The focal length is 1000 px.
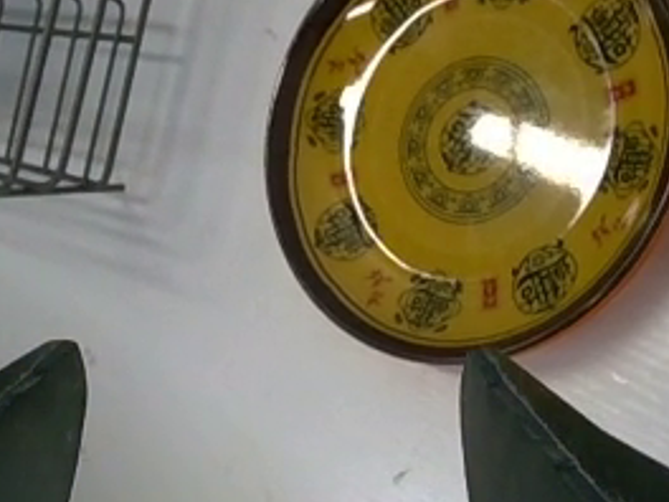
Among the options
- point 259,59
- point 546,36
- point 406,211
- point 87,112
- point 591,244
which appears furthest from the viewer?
point 87,112

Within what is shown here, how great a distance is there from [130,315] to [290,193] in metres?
0.110

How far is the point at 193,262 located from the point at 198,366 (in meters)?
0.042

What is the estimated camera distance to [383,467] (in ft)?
1.112

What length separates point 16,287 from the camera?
47.1cm

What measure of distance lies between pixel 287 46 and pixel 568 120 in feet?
0.426

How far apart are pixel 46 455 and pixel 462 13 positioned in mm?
240

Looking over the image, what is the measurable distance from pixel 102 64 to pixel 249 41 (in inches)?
3.52

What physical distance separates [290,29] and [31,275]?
177 mm

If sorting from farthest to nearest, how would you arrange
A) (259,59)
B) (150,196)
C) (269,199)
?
1. (150,196)
2. (259,59)
3. (269,199)

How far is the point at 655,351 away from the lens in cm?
28.9

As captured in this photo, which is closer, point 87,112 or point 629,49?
point 629,49

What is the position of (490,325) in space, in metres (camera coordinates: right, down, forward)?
(0.047, 0.023, 0.303)

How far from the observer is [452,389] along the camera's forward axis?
32.7 cm

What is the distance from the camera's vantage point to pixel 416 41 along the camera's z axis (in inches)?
13.37

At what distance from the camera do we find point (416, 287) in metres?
0.326

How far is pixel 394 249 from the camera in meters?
0.334

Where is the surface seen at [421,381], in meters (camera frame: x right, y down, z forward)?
(0.029, 0.043, 0.334)

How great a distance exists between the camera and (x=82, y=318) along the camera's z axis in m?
0.441

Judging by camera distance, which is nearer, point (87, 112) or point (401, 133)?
point (401, 133)

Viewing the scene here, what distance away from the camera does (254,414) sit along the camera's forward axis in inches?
14.78

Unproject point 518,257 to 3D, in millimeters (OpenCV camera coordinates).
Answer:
(56, 2, 307)

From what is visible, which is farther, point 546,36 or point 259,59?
point 259,59
